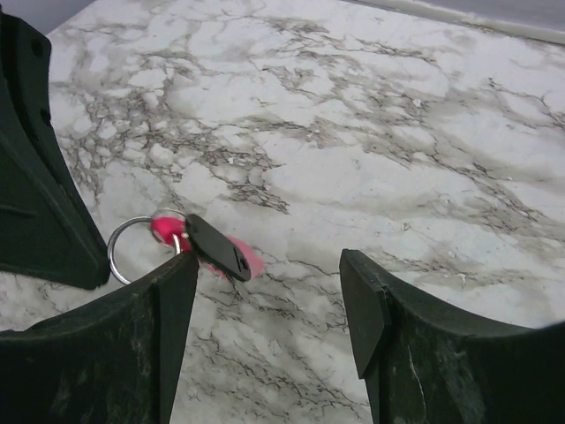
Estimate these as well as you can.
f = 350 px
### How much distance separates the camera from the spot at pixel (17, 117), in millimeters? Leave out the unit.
135

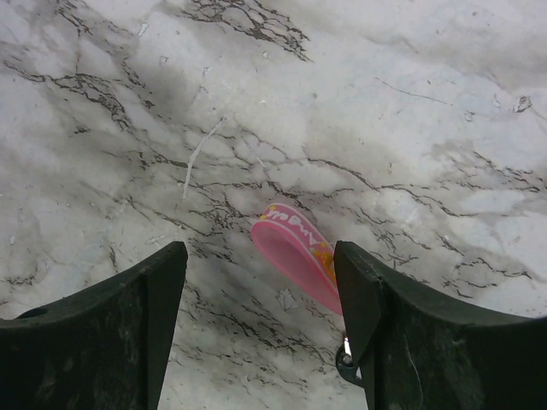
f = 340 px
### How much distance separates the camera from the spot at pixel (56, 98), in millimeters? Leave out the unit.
161

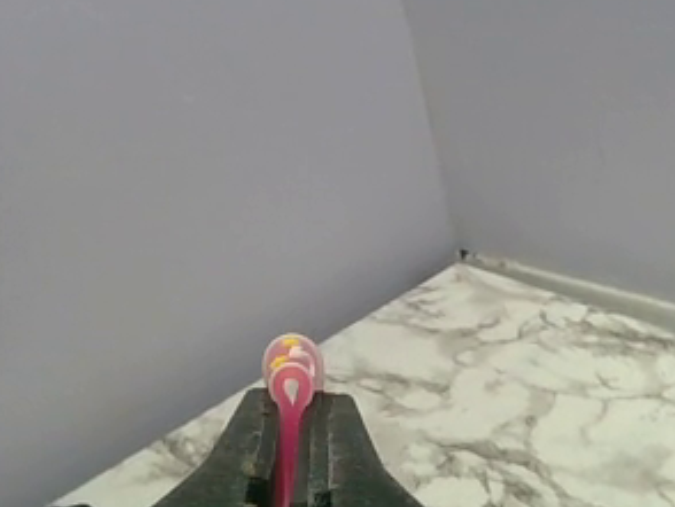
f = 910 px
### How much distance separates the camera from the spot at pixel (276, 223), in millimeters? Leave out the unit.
864

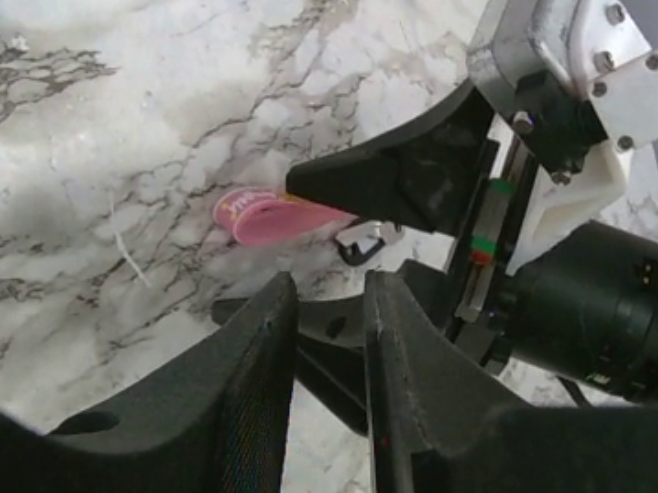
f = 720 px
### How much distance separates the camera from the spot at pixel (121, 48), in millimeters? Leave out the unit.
291

